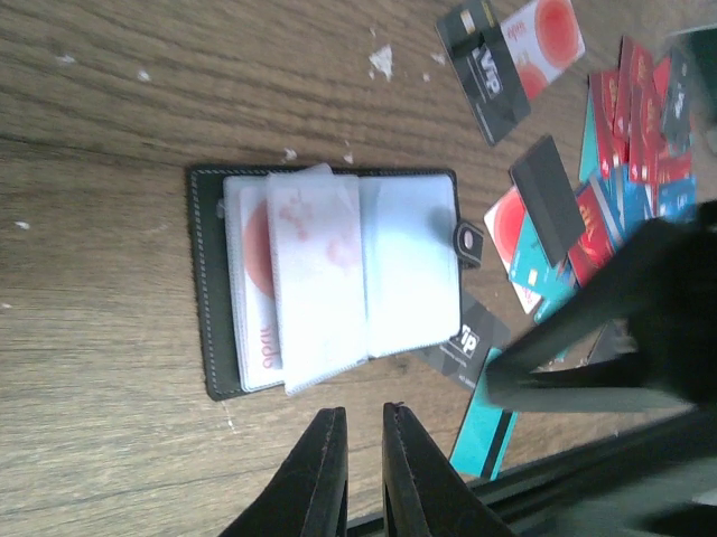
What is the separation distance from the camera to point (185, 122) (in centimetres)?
18.5

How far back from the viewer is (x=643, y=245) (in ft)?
0.450

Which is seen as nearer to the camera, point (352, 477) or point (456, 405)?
point (352, 477)

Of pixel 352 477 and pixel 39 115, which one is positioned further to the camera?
pixel 352 477

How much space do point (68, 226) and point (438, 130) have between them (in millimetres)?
197

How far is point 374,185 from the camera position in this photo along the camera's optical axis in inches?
8.98

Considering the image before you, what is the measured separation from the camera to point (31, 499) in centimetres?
16.4

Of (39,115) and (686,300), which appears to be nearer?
(686,300)

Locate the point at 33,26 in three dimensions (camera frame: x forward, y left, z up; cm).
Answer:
(15.5, 11.7, 8.8)

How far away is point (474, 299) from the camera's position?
0.289 metres

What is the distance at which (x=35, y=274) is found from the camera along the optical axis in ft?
0.524

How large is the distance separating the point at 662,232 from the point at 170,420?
20.1 cm

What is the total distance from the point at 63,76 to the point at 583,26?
35.2 centimetres

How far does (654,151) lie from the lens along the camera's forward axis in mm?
408

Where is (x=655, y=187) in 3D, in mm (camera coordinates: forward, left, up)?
(414, -279, 81)

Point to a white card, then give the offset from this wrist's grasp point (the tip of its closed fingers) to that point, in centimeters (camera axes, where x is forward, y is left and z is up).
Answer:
(254, 280), offset (9.7, 4.8, 3.1)

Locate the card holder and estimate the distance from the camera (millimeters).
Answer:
[326,280], 205 millimeters

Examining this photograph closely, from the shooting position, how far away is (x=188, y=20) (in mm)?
182

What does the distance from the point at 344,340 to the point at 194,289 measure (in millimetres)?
74
